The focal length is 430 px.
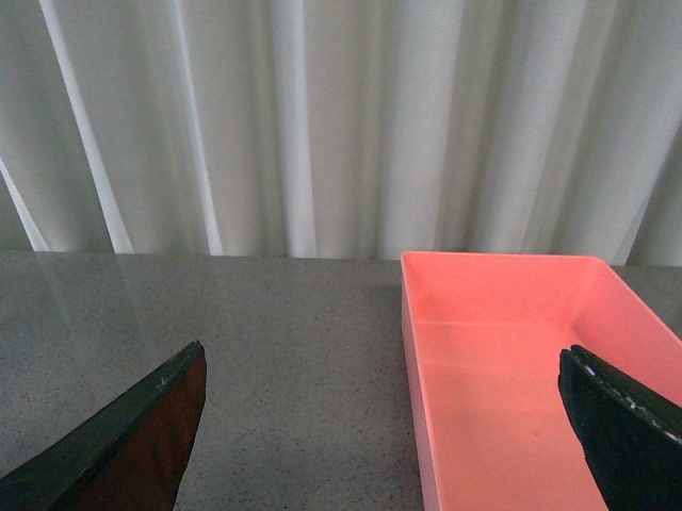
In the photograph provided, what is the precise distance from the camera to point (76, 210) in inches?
28.19

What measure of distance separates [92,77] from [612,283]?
70.4 cm

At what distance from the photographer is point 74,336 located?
539 mm

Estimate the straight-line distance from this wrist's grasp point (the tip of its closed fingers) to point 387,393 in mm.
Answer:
377

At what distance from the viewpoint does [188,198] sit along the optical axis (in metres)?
0.707

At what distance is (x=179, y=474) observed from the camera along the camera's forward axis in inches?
3.50

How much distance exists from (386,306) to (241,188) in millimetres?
295

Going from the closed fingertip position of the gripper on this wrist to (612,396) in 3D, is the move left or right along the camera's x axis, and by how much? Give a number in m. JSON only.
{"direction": "right", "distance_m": 0.044}

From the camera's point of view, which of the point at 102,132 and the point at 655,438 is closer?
the point at 655,438

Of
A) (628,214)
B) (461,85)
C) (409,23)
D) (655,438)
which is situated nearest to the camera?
(655,438)

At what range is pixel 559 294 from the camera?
0.531 metres

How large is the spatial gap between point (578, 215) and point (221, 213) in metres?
0.581

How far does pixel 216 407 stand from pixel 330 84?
0.427m

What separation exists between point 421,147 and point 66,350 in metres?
0.536

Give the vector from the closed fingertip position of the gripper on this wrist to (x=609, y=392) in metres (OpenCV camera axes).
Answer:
(0.044, 0.003, -0.019)

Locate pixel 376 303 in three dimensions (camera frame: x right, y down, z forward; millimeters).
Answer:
(49, 60, 594)

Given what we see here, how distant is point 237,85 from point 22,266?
18.23 inches

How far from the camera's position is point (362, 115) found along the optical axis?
0.616 meters

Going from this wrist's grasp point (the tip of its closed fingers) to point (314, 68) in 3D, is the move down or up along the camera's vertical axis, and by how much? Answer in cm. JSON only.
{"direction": "up", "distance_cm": 27.2}

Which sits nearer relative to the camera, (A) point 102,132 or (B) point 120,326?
(B) point 120,326

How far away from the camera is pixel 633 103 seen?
0.568 metres

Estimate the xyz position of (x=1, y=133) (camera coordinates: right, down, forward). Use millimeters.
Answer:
(-496, -186, 614)

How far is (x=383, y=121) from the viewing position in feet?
2.033

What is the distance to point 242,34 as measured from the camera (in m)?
0.564

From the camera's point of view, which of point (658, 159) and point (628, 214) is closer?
point (658, 159)

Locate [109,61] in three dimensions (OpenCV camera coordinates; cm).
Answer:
(-31.4, -27.1, 56.9)

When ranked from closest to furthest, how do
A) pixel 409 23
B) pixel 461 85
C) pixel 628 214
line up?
pixel 409 23 → pixel 461 85 → pixel 628 214
